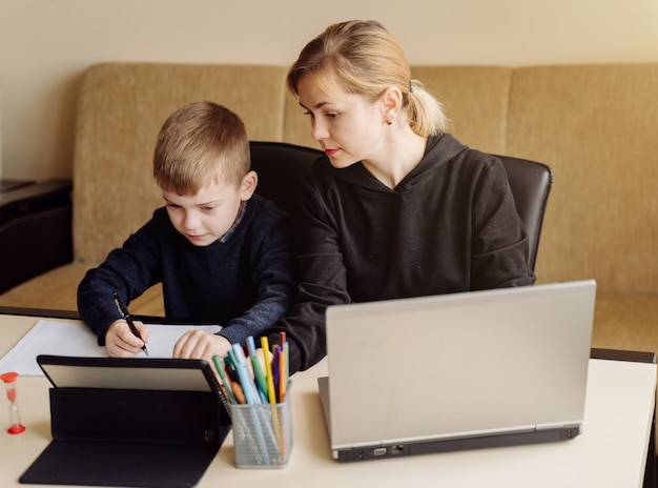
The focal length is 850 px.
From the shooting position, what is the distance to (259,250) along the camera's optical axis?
154 centimetres

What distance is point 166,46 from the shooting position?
8.90ft

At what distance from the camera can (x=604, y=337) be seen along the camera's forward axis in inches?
78.2

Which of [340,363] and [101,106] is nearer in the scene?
[340,363]

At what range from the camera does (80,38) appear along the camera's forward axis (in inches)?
110

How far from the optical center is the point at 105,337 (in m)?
1.35

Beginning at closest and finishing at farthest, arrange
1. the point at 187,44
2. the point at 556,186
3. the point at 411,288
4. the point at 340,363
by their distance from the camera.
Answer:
the point at 340,363, the point at 411,288, the point at 556,186, the point at 187,44

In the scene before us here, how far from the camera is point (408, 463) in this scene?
1.00m

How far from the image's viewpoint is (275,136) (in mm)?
2484

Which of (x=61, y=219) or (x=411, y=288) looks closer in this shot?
(x=411, y=288)

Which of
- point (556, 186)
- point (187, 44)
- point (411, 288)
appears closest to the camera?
point (411, 288)

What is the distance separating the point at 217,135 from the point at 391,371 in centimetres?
69

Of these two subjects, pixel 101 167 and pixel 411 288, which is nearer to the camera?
pixel 411 288

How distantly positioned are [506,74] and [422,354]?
5.15 ft

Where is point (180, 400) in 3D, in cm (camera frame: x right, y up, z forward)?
(-18, -19, 104)

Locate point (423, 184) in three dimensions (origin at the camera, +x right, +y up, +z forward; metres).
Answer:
(0.16, 0.10, 1.48)

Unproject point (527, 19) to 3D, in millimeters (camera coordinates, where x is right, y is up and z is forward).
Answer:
(558, 632, 2395)

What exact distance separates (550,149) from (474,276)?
93cm

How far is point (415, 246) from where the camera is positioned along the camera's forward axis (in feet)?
4.90

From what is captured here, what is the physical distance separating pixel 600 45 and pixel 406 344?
5.57 feet

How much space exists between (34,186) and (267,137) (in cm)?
83

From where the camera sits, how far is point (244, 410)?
98 cm

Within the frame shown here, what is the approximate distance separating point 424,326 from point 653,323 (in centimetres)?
130
